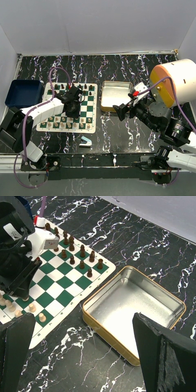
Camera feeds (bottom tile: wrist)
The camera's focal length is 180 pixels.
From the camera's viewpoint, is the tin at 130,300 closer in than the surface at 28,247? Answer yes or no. no
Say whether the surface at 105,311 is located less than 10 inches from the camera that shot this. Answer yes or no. no
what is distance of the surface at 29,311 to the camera roughly 17.3 inches
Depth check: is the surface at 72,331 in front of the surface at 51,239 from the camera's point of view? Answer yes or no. no
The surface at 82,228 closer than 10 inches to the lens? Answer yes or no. no
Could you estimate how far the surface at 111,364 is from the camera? roughly 15.5 inches
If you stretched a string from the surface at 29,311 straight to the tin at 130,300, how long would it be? roughly 10.5 inches
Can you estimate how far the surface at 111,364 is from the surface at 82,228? roughly 17.8 inches
